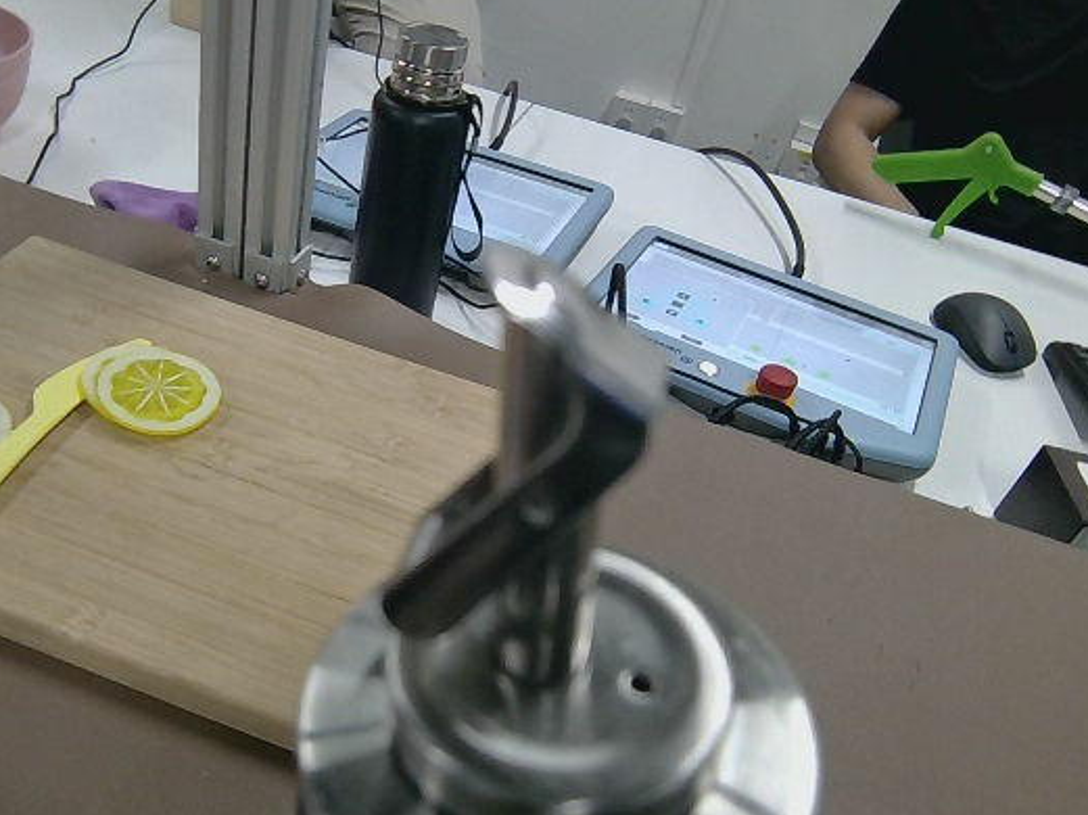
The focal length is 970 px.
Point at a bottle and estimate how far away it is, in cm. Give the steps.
Location: (420, 105)
Edges: (366, 157), (460, 175)
Apparent span = √((460 - 366)² + (175 - 157)²) = 96 px
Physical span ≈ 6.7 cm
Depth = focal length · physical span / apparent span = 970 · 6.7 / 96 = 67.7 cm
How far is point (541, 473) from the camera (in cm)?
14.1
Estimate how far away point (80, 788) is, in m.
0.341
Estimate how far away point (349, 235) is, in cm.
82.8
